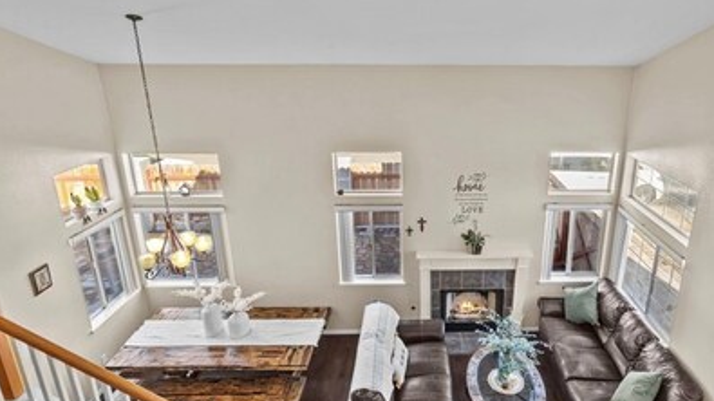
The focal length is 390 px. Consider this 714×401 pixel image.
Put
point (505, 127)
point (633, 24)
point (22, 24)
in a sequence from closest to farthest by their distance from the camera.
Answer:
1. point (633, 24)
2. point (22, 24)
3. point (505, 127)

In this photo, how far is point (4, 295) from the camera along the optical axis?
4.65m

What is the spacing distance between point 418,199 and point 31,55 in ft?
15.2

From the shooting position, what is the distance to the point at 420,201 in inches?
228

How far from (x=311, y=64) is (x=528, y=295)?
4784 mm

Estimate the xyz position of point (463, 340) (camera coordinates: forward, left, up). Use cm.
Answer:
(606, -175, -216)

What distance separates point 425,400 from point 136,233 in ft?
15.7

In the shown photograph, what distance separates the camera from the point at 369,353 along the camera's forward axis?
15.6ft

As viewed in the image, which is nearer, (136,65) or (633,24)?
(633,24)

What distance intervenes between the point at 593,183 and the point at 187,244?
542 cm

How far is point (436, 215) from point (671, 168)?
3.12 metres

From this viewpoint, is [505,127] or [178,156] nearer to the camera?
[505,127]

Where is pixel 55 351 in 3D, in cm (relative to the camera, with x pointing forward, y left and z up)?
(323, 195, -99)

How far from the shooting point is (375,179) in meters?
5.88

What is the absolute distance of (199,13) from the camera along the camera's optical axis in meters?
3.39

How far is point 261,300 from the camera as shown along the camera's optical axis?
22.1 ft

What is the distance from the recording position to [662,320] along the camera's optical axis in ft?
14.6

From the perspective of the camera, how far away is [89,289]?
6.09 meters

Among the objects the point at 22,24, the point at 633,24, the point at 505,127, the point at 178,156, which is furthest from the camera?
the point at 178,156

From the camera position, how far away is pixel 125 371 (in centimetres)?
542

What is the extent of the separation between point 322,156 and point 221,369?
291 cm

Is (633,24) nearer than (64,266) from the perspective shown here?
Yes

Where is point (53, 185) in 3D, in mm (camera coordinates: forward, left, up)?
(5181, 3254, 218)
